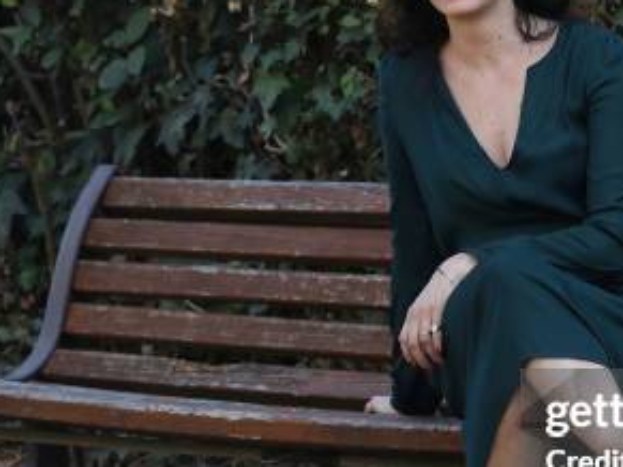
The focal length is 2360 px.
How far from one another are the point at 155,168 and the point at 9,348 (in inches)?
27.3

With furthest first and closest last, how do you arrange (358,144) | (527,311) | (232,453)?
(358,144)
(232,453)
(527,311)

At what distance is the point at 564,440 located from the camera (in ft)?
13.3

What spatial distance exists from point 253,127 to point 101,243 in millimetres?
561

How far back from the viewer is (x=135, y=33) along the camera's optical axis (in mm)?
6059

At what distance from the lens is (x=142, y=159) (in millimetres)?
6241

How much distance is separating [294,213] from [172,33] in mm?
900

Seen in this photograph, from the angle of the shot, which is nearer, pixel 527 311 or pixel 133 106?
pixel 527 311

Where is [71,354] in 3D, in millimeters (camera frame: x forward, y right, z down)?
(5541, -560, 283)

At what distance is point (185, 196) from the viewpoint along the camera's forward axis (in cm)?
554

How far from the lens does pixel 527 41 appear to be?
4.58 meters

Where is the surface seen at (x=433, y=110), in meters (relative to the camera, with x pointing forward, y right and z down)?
(4.55, 0.24, -0.24)

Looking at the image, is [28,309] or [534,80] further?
[28,309]

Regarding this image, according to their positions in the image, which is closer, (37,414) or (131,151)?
(37,414)

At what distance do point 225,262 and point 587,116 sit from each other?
166 centimetres

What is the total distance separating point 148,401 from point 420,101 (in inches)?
34.9

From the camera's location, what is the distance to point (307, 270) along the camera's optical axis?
5457 mm

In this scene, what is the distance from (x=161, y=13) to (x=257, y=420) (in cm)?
167

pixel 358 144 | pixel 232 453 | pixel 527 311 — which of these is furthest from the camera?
pixel 358 144

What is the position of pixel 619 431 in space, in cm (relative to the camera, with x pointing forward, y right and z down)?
(404, 53, 34)

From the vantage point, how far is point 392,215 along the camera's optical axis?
4.63 meters

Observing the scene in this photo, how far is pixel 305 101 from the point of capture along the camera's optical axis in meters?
5.86

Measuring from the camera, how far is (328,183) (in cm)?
534
